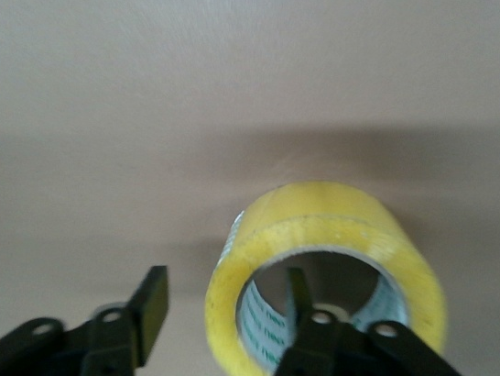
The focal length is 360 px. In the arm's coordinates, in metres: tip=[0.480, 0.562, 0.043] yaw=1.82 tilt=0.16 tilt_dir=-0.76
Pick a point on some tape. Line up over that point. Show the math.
Tape: at (322, 238)
Spot straight below the gripper: (228, 286)
Error right in the image ~ 0.041 m
Error up in the image ~ 0.031 m
Image right, in the arm's axes = (cos(yaw), sin(yaw)) = (cos(1.82), sin(1.82)) = (-0.247, 0.969)
Image up, in the arm's axes = (-sin(yaw), cos(yaw)) = (-0.969, -0.247)
Move = error right * image right + error up * image up = 0.041 * (-0.247, 0.969) + 0.031 * (-0.969, -0.247) = (-0.040, 0.032) m
Target = tip + move = (0.480, 0.562) + (-0.040, 0.032) = (0.440, 0.594) m
Length of the move = sqrt((-0.040)**2 + 0.032**2) = 0.051 m
Lined up before the move (within 0.02 m)? 0.051 >= 0.02, so no
